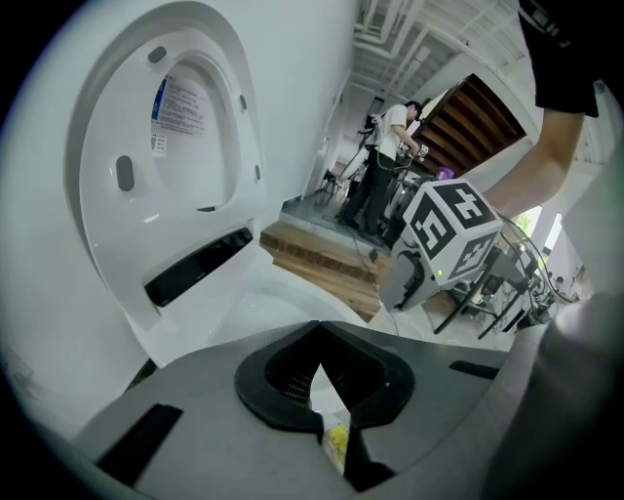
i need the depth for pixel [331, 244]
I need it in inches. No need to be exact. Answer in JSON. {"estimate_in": 53}
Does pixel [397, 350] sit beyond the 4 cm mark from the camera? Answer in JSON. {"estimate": true}
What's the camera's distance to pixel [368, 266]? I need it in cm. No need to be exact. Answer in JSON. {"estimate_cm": 123}
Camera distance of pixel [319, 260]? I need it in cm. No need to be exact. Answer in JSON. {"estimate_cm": 117}
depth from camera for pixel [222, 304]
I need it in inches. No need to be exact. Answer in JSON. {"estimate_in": 11}
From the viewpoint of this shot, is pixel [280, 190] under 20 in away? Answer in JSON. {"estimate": false}
